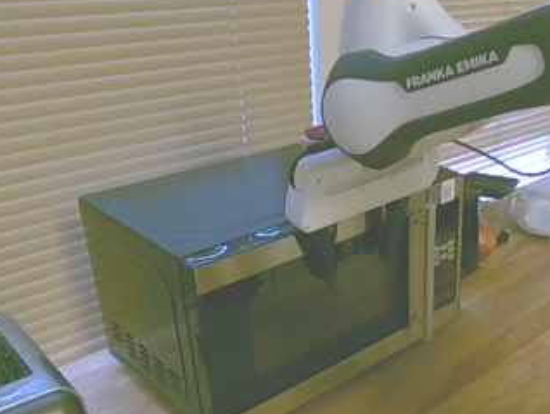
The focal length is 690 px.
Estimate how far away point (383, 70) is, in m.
0.534
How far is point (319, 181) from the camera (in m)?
0.700
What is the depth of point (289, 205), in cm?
72.9
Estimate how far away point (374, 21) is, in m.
0.630
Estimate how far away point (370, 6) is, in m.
0.625
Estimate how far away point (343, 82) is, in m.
0.559
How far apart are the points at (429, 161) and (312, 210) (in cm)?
16.7
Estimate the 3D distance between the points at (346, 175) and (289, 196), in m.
0.064
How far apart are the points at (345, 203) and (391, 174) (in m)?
0.068
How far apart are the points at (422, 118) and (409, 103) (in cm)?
1.6
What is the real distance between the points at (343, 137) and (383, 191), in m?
0.208
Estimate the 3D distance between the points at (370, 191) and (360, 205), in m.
0.019
